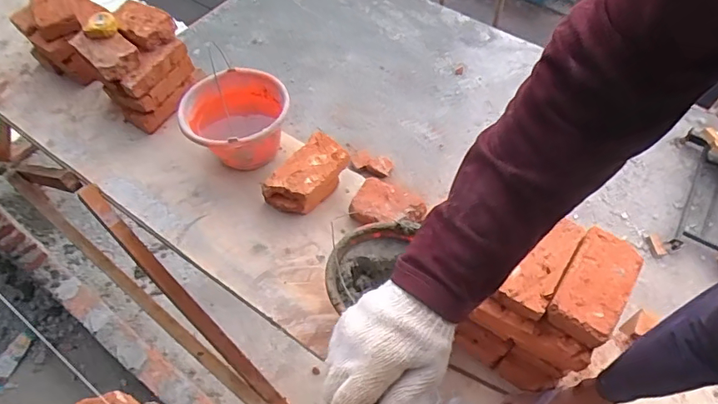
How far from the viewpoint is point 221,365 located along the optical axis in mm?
1286

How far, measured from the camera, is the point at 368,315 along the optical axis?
40.6 centimetres

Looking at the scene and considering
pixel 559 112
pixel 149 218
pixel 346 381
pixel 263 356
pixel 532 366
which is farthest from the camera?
pixel 263 356

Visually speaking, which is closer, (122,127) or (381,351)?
(381,351)

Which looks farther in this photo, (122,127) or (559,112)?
(122,127)

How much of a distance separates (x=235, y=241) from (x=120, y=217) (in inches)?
12.49

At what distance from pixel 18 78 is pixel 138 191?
0.553 metres

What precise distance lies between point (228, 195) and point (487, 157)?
0.921 m

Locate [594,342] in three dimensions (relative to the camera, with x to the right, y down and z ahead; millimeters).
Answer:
(374, 224, 768)

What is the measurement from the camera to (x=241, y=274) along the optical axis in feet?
3.545

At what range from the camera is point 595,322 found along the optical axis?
74.8 centimetres

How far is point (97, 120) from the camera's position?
4.284 feet

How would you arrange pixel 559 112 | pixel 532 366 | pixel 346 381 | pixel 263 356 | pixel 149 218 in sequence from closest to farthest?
pixel 559 112
pixel 346 381
pixel 532 366
pixel 149 218
pixel 263 356

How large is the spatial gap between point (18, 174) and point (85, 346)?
944 mm

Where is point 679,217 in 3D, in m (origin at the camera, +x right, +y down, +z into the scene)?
(1.665, 0.082, 2.493)

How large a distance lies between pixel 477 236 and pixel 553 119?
106 millimetres

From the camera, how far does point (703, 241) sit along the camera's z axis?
2.410 m

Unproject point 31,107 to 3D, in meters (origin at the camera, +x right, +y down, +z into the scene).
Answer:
(-0.885, -0.254, 1.331)

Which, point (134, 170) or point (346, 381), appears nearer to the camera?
point (346, 381)

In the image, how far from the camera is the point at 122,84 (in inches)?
46.57

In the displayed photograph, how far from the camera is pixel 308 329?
3.343ft

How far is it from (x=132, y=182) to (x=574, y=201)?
1.119m

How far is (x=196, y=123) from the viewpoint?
1.173 m
